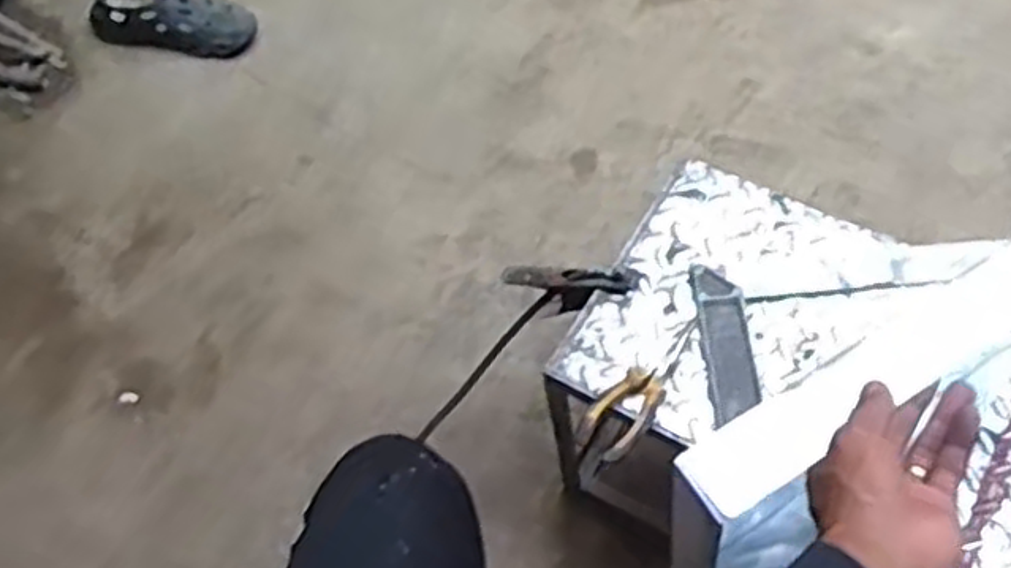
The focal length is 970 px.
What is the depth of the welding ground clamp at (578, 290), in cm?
100.2
